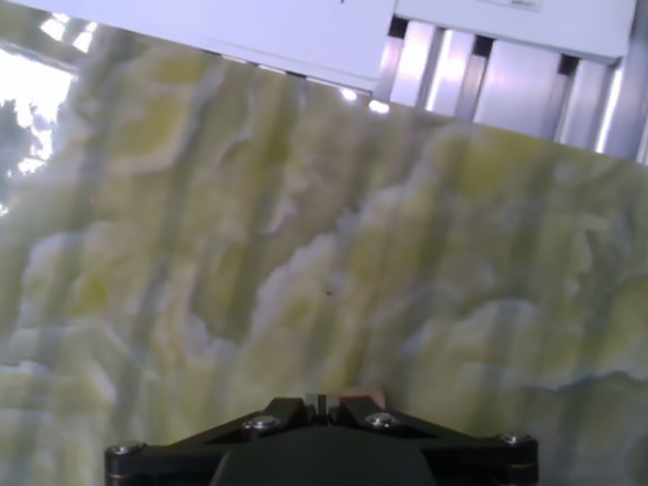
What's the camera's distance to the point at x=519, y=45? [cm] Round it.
28 cm
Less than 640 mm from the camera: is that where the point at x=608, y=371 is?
yes
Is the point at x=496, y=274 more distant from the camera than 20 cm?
yes
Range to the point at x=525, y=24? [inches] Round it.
11 in
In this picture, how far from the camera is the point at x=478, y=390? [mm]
278 mm
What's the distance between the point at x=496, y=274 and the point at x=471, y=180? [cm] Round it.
4 cm
